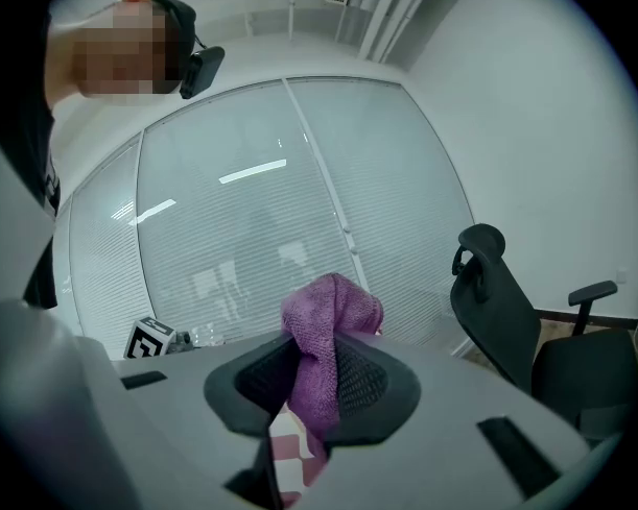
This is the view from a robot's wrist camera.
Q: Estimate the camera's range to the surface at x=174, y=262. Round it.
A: Approximately 63 cm.
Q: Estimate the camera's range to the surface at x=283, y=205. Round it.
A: Approximately 74 cm.
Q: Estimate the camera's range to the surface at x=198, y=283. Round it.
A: Approximately 65 cm.
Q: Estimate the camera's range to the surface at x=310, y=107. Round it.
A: Approximately 80 cm.
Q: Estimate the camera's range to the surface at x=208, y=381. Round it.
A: Approximately 4 cm.
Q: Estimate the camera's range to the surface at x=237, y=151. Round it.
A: Approximately 72 cm.
